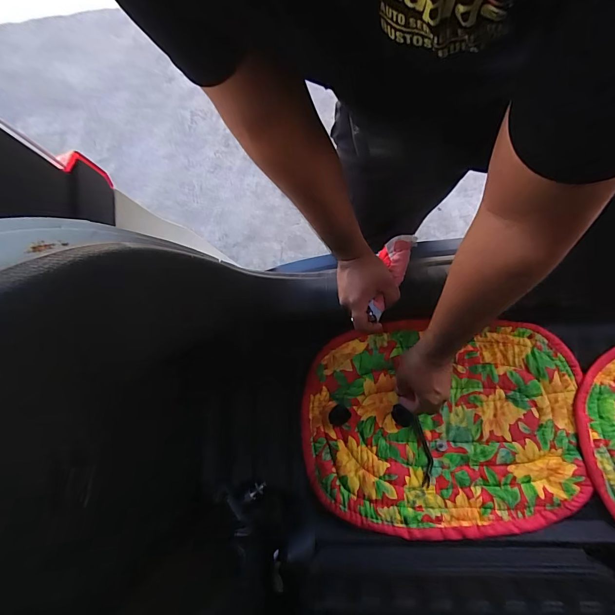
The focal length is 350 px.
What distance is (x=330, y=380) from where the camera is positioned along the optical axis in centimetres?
65.5

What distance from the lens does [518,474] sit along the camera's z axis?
601 mm

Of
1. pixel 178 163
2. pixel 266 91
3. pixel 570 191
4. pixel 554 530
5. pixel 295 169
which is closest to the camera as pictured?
pixel 570 191

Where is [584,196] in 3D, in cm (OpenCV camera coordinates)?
(20.6, -8.3, 26.2)

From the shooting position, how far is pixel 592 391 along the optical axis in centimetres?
62.3

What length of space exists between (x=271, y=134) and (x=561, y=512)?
0.731 metres

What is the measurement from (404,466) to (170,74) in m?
2.165

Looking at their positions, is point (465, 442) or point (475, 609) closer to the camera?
point (475, 609)

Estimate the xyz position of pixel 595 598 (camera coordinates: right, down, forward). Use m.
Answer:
(0.391, 0.395, 0.478)

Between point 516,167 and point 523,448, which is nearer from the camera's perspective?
point 516,167

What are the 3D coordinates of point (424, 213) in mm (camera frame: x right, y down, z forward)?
(256, -206, 770)

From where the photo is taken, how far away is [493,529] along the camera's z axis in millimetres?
584

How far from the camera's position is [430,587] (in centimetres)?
50.3

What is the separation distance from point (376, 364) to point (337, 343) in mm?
82

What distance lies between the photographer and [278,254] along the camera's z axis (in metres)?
1.391

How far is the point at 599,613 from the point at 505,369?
339 millimetres

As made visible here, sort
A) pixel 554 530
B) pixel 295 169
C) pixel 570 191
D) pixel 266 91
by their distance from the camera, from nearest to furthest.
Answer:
pixel 570 191, pixel 266 91, pixel 295 169, pixel 554 530

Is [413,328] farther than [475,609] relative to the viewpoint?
Yes

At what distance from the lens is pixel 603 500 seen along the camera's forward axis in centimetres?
58.0

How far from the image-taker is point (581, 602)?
0.473 meters

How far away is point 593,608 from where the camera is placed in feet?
1.520

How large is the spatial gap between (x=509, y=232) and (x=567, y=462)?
50.1 centimetres

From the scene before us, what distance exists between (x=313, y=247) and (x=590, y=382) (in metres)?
0.968
